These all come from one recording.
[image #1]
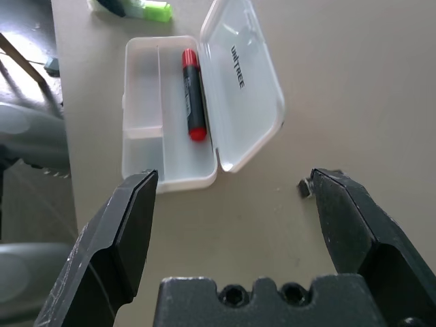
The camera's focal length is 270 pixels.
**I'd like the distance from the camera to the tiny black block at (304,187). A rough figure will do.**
0.25 m.

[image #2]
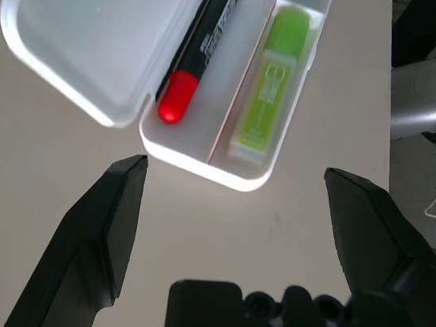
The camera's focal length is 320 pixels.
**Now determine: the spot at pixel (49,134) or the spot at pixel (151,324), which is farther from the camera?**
The spot at pixel (49,134).

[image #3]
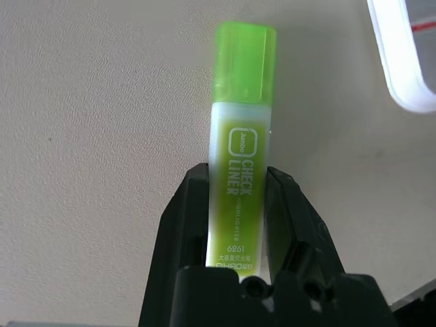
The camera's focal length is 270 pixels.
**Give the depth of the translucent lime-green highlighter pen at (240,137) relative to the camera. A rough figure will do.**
0.10 m.

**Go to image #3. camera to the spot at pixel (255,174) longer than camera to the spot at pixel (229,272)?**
Yes.

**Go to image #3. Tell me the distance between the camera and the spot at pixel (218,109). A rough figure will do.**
0.10 m.

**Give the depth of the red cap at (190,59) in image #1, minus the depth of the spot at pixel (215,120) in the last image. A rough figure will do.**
0.21 m.

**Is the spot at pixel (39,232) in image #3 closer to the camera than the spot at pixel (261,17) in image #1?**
Yes.

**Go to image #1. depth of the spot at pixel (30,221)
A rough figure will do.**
0.95 m.

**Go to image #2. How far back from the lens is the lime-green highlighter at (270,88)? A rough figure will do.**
0.20 m.

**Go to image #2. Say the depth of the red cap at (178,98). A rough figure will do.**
0.20 m.

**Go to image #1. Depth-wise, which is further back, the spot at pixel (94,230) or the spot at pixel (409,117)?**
The spot at pixel (409,117).

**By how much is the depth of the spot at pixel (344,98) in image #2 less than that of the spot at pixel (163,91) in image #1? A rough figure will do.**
0.08 m.

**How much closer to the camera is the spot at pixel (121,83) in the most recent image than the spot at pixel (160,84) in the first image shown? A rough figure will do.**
0.19 m.

